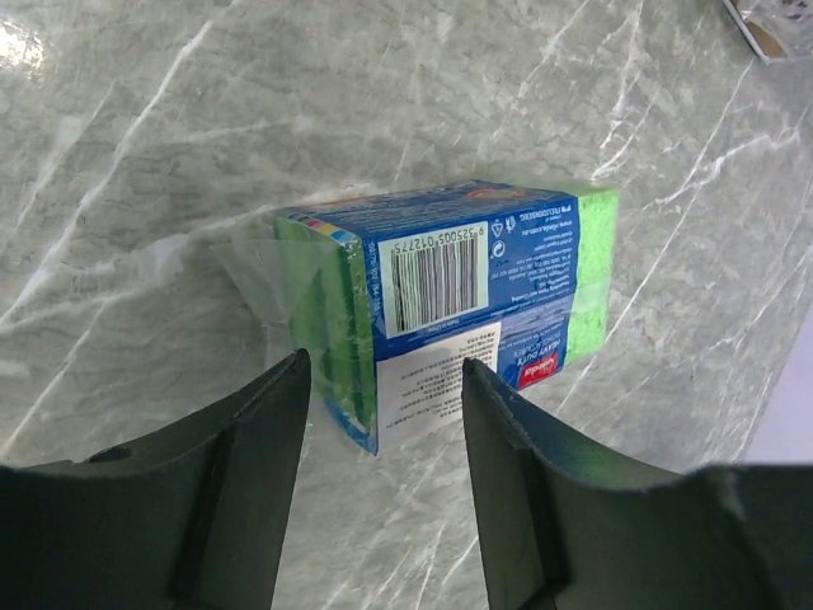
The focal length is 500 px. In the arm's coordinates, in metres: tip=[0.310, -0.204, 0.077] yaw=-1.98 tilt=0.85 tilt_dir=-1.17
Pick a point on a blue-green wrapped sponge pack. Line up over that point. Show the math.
Blue-green wrapped sponge pack: pixel (445, 280)
Going straight down, the gripper lands at: (385, 367)
Offset right in the picture: about 0.021 m
Offset up in the picture: about 0.025 m
Picture right, in the arm's axes = (cos(yaw), sin(yaw)) = (cos(-1.98), sin(-1.98)) = (-0.398, -0.917)
Picture up, in the arm's axes = (-sin(yaw), cos(yaw)) = (0.917, -0.398)
Move = offset right * picture right + offset up * picture up = 0.021 * (-0.398, -0.917) + 0.025 * (0.917, -0.398) = (0.015, -0.029) m
Goal = tip + move = (0.310, -0.204) + (0.015, -0.029) = (0.325, -0.233) m
Length of the move = sqrt(0.015^2 + (-0.029)^2) = 0.033 m
Lined up before the move (within 0.02 m)? 0.033 >= 0.02, so no
